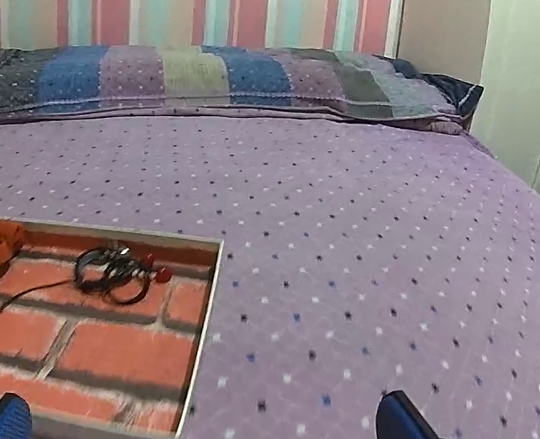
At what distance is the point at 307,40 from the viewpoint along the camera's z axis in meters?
1.645

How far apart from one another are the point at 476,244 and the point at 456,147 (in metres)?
0.652

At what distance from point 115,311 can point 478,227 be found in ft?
1.900

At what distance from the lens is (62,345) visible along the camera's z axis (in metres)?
0.310

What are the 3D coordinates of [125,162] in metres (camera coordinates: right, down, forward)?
(-0.245, -0.103, 0.694)

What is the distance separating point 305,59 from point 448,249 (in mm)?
875

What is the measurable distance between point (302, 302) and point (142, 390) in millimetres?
188

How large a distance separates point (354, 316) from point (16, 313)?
0.328 metres

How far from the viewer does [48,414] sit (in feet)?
0.721

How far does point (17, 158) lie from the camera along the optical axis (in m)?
0.689

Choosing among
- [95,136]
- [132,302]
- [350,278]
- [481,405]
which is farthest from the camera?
[95,136]

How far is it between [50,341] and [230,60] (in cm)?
95.8

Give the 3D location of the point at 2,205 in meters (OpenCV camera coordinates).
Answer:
(-0.375, -0.030, 0.513)

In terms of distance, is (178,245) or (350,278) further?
(350,278)

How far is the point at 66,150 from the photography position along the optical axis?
2.448ft

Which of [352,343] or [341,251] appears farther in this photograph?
[341,251]

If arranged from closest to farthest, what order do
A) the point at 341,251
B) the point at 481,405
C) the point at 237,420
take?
1. the point at 237,420
2. the point at 481,405
3. the point at 341,251

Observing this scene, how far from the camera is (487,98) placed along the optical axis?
48.78 inches

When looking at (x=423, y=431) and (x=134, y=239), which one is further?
(x=134, y=239)

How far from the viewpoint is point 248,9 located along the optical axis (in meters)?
1.540

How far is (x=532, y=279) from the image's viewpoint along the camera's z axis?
52.7cm

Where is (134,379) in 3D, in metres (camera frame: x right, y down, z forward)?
(-0.102, 0.121, 0.294)

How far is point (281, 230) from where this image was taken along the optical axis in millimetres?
542
